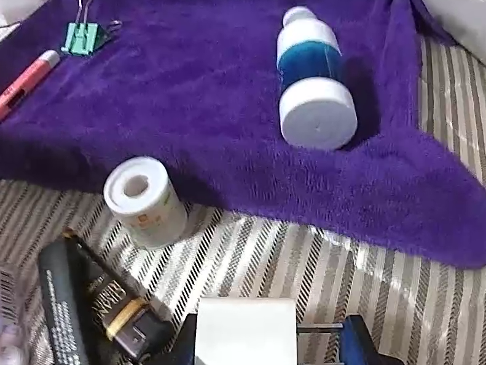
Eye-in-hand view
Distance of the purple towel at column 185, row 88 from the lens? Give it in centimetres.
approx. 21.9 centimetres
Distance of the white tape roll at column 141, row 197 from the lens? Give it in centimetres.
approx. 14.4 centimetres
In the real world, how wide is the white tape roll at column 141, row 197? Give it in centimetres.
approx. 2.6 centimetres
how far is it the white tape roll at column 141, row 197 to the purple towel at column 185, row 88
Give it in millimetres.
approx. 105 millimetres
